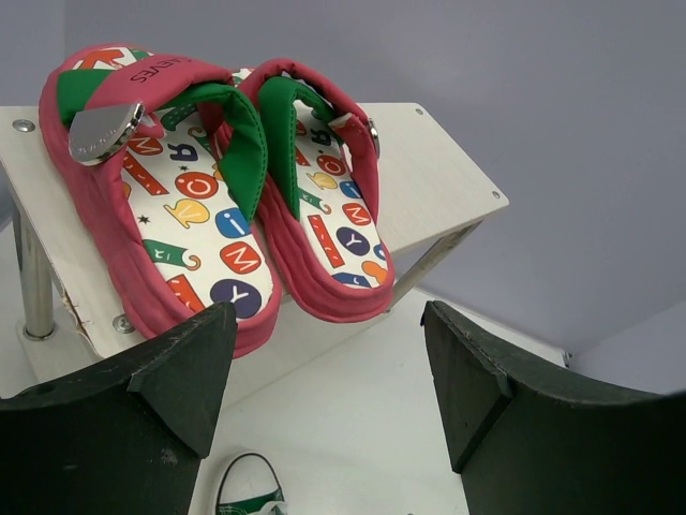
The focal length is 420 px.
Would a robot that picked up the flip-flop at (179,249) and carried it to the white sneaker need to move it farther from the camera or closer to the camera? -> farther
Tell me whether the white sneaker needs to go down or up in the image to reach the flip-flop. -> up
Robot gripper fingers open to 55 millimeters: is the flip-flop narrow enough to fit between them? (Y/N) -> N
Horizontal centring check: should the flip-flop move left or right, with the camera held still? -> right
